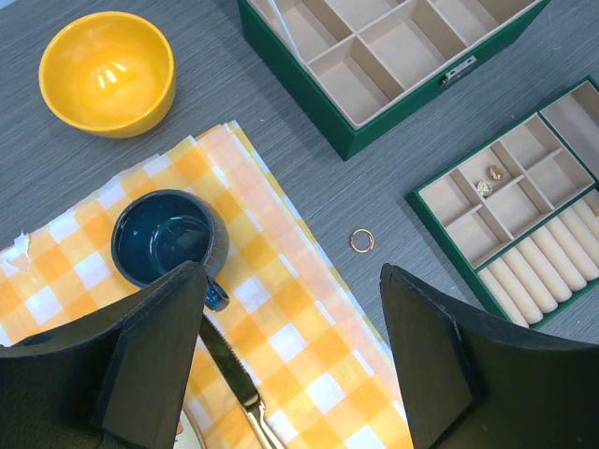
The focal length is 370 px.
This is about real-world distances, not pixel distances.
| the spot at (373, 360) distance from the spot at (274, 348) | 9 centimetres |
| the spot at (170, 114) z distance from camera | 36 centimetres |
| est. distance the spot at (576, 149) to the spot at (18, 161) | 54 centimetres |
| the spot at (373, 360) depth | 31 centimetres |
